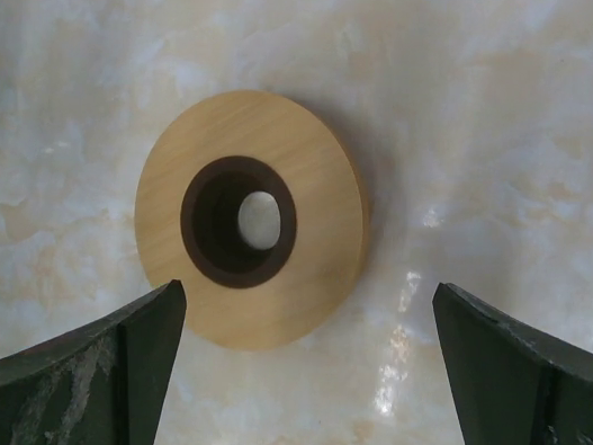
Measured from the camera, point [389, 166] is 19.9 centimetres away.
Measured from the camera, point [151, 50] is 25.2 centimetres away.
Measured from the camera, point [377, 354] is 20.6 centimetres away.
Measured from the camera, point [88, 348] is 8.9 centimetres away.
